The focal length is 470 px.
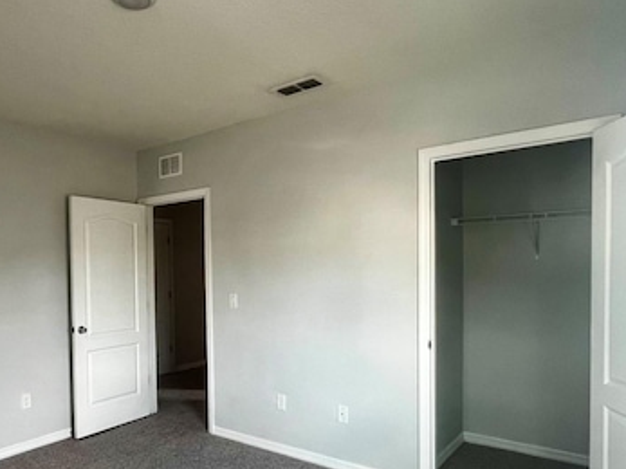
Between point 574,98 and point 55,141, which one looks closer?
point 574,98

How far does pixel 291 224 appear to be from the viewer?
3.44 meters

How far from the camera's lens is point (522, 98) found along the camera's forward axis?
2.78m

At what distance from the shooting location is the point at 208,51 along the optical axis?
2.50 meters

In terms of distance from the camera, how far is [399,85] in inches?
122

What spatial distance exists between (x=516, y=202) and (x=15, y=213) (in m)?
3.78

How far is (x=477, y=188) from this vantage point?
13.2 ft

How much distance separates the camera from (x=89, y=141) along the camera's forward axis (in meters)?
3.85

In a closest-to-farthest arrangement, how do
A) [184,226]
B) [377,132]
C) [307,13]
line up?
[307,13], [377,132], [184,226]

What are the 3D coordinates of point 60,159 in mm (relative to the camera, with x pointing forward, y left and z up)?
(3601, 2085, 619)

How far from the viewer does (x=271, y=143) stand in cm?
356

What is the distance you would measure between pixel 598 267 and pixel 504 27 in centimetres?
122

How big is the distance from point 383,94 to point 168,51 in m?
1.37

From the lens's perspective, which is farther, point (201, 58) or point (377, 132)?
point (377, 132)

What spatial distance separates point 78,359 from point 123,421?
2.48 ft

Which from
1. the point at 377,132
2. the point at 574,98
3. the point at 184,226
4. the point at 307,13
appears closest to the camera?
the point at 307,13

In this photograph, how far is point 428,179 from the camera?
2977 millimetres

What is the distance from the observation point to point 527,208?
3.84m

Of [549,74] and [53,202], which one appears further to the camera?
[53,202]

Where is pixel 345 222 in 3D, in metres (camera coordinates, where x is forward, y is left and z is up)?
(3.23, -0.18, 0.06)

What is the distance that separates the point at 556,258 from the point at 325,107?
198cm

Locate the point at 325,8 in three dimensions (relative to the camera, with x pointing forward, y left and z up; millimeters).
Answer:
(2225, -24, 984)

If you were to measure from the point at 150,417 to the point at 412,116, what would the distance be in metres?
3.30
